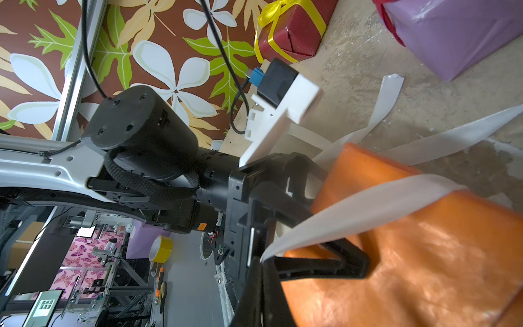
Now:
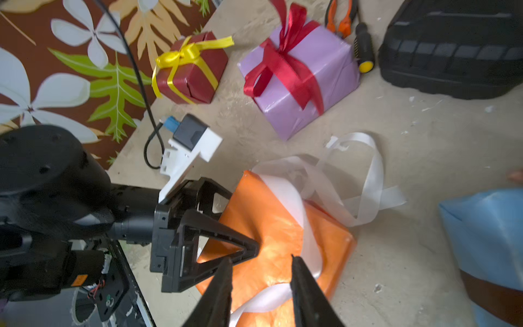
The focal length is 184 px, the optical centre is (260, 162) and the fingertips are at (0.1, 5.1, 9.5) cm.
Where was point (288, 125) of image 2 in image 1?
[468, 43]
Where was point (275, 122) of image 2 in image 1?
[433, 41]
